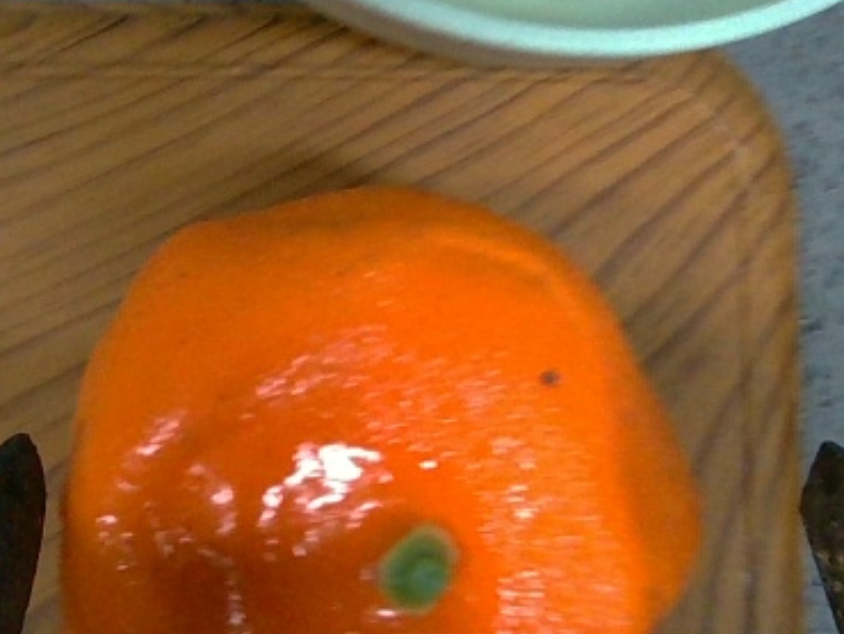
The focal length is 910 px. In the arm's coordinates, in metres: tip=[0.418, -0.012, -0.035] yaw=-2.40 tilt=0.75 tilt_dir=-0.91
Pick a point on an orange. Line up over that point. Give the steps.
Orange: pixel (382, 511)
Where the gripper would land: (423, 472)
Offset right in the image: about -0.008 m
Offset up in the image: about -0.005 m
Image right, in the arm's axes = (cos(yaw), sin(yaw)) = (cos(-2.40), sin(-2.40)) = (-0.737, -0.675)
Image up, in the arm's axes = (-sin(yaw), cos(yaw)) = (0.675, -0.737)
Move = offset right * image right + offset up * image up = -0.008 * (-0.737, -0.675) + (-0.005) * (0.675, -0.737) = (0.003, 0.009) m
Target = tip + move = (0.418, -0.012) + (0.003, 0.009) = (0.421, -0.003) m
Distance to move = sqrt(0.003^2 + 0.009^2) = 0.009 m
Lined up to begin with (within 0.02 m)? 0.009 < 0.02, so yes
